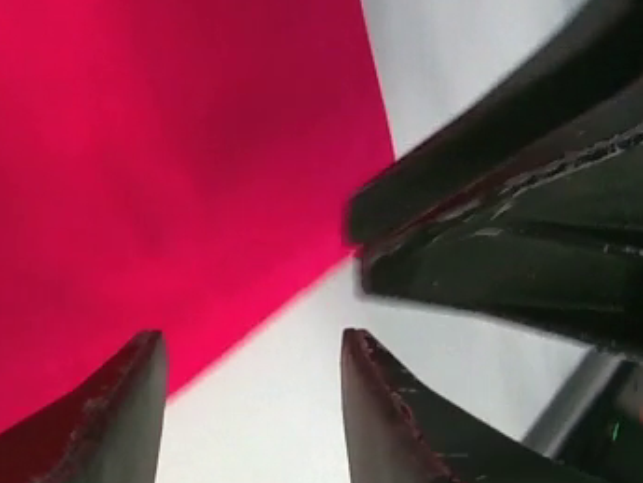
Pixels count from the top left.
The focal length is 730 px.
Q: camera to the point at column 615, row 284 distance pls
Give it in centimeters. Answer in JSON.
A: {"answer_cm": 17.0}
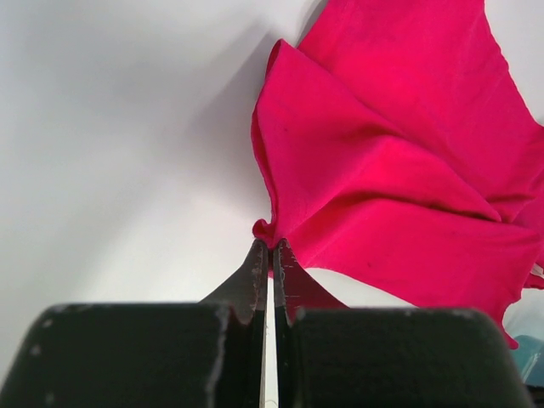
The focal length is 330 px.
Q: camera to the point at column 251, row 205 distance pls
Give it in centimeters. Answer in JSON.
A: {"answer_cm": 26.3}
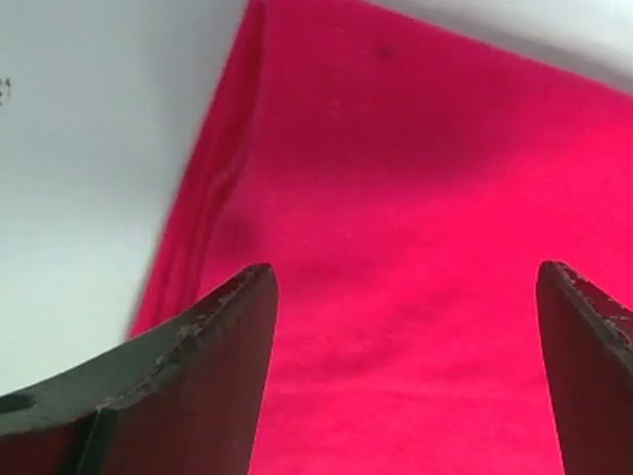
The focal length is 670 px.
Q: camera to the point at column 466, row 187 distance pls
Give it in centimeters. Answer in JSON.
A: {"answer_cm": 17.2}
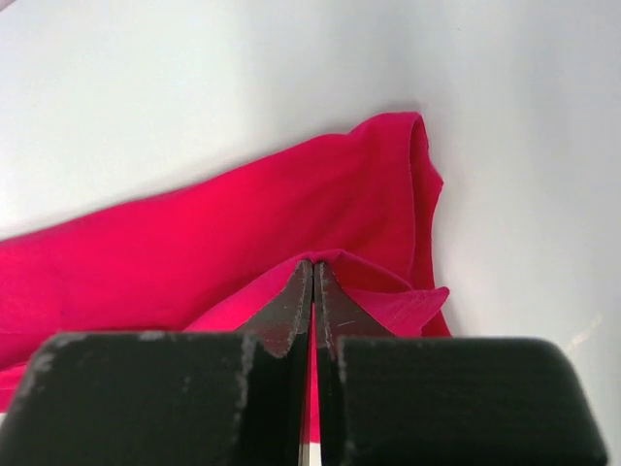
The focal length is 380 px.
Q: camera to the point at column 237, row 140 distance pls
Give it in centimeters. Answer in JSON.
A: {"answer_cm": 28.4}
